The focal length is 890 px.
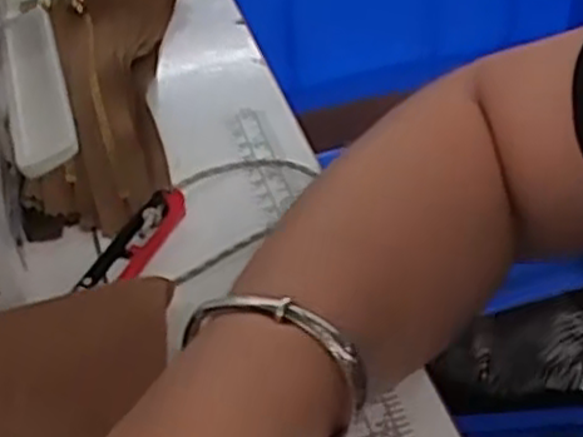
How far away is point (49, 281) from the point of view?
382mm

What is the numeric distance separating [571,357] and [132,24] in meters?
0.499

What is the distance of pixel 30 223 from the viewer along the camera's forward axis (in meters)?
0.397

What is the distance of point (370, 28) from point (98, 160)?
63.4 cm

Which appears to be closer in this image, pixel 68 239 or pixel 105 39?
pixel 68 239

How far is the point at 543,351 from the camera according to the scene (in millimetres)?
789

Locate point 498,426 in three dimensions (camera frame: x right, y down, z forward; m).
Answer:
(0.188, 0.190, 0.802)

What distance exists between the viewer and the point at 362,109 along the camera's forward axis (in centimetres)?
86.6

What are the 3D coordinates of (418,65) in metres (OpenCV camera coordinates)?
(0.145, -0.175, 1.013)

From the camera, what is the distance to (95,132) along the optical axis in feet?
1.398

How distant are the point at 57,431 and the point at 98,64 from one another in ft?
0.733

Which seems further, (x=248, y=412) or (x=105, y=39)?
(x=105, y=39)

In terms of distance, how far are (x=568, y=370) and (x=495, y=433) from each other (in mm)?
90

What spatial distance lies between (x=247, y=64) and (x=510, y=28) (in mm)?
706

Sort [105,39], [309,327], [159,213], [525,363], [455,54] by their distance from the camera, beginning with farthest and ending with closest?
1. [455,54]
2. [525,363]
3. [105,39]
4. [159,213]
5. [309,327]

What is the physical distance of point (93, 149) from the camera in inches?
16.47

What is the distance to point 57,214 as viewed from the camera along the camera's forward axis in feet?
1.318

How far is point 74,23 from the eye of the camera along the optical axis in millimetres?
502

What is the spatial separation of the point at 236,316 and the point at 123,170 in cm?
17.8

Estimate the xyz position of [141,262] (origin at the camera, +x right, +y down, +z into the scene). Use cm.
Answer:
(-6.5, 1.9, 38.5)

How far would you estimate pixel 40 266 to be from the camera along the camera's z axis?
38.8 centimetres

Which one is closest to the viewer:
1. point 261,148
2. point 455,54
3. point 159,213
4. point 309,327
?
point 309,327
